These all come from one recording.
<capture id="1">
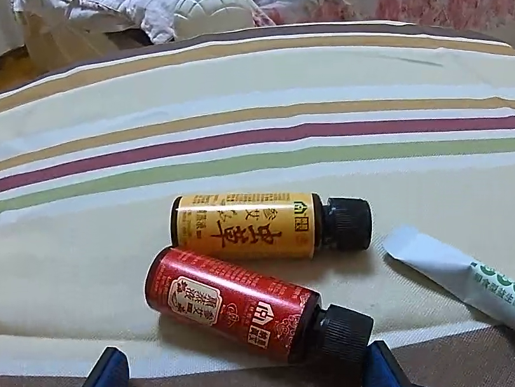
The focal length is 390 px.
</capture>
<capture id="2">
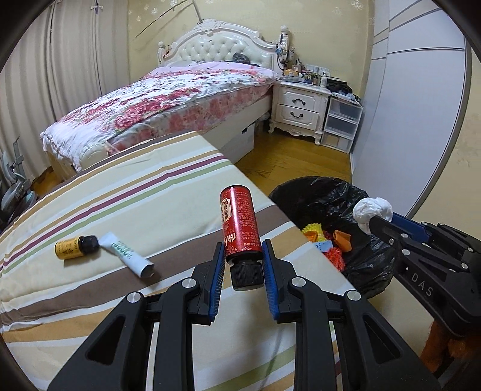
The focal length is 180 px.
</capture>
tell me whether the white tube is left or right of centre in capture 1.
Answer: right
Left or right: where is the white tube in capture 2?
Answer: left
